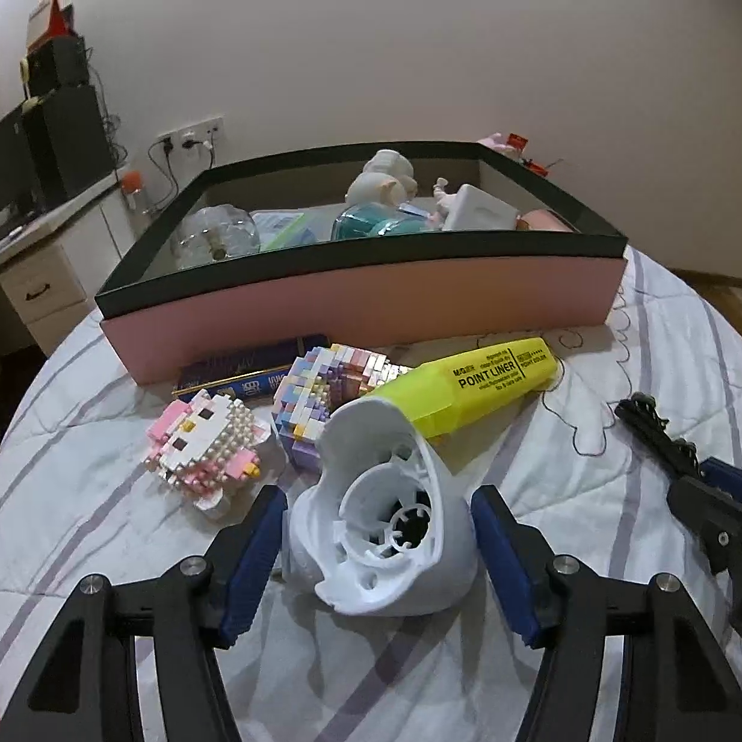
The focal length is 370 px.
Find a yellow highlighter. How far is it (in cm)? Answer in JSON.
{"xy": [443, 395], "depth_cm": 12.2}
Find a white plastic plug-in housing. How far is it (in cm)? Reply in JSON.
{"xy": [379, 539], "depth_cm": 9.6}
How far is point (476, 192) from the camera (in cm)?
18.8
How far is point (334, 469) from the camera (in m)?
0.102
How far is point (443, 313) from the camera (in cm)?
17.4
